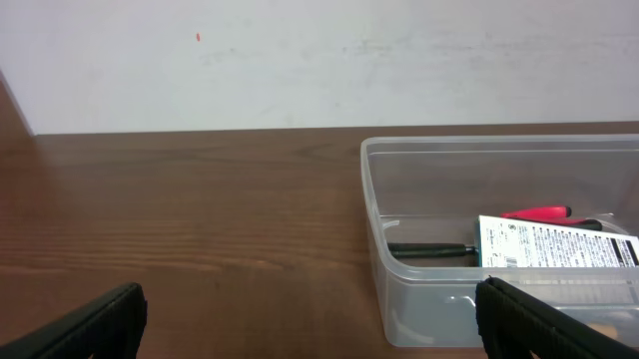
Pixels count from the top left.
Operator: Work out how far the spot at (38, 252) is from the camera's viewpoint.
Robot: 13.8 in
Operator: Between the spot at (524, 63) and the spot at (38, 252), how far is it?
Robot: 29.6 in
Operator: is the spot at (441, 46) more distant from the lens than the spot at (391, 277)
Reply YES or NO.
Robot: YES
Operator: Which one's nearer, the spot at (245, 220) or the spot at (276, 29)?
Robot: The spot at (245, 220)
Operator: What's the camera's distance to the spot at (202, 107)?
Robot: 23.6 in
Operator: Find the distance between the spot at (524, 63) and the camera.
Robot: 22.0 in
